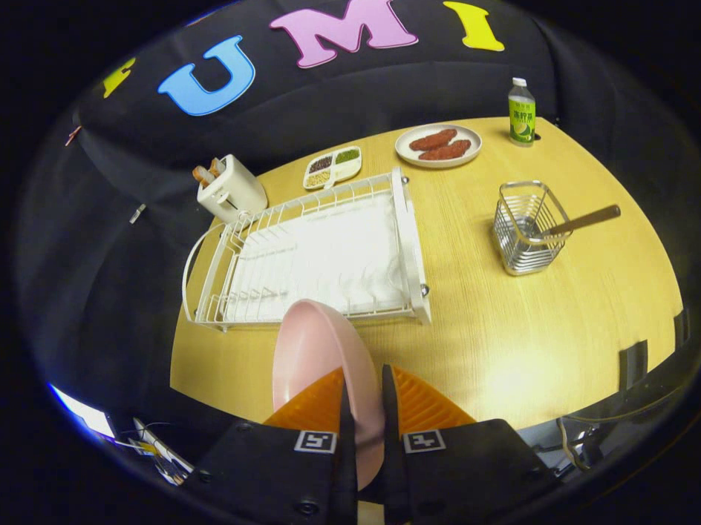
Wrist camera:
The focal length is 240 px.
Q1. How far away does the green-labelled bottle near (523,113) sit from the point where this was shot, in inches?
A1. ~12.2 inches

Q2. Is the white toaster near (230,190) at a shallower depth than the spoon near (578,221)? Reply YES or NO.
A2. NO

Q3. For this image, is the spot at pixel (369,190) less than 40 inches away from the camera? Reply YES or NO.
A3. YES

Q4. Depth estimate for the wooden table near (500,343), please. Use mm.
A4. ~244 millimetres

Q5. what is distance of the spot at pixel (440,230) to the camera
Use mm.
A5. ~370 millimetres

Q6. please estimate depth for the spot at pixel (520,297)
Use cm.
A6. ~26.0 centimetres

